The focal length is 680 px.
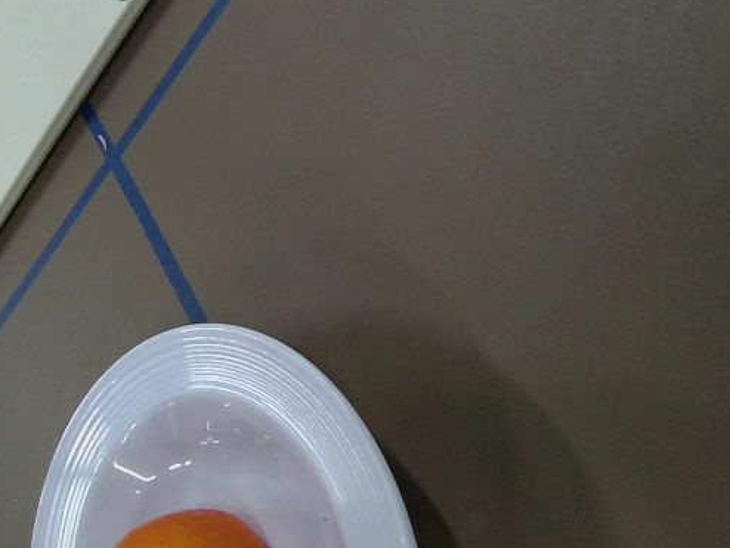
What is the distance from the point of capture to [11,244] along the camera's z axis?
0.457 metres

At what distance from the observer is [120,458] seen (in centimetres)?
31.3

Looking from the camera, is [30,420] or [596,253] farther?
[30,420]

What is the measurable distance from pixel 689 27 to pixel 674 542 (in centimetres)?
16.6

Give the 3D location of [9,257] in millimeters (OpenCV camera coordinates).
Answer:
(-243, -11, 456)

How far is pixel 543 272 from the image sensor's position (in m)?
0.247

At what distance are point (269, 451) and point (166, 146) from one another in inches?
7.44

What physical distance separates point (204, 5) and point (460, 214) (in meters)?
0.211

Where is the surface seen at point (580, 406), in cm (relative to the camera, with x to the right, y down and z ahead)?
(7.2, 4.5, 23.2)

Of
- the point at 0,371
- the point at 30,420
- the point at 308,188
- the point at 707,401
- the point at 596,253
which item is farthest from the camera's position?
the point at 0,371

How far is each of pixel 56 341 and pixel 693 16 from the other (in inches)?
14.41

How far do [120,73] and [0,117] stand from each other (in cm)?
14.0

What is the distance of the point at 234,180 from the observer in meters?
0.344

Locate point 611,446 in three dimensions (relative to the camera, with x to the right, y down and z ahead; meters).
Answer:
(0.079, 0.056, 0.224)

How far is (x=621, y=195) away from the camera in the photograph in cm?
23.7

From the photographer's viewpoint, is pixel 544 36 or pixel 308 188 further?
pixel 308 188

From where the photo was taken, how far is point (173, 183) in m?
0.371

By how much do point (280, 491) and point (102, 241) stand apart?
0.662 ft

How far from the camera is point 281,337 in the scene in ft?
1.013

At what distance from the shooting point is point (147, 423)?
30.5 cm

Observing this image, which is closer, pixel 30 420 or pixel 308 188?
pixel 308 188

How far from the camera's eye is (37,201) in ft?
1.469

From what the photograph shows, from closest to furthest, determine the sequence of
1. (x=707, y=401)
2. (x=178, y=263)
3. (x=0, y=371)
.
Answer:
(x=707, y=401) < (x=178, y=263) < (x=0, y=371)
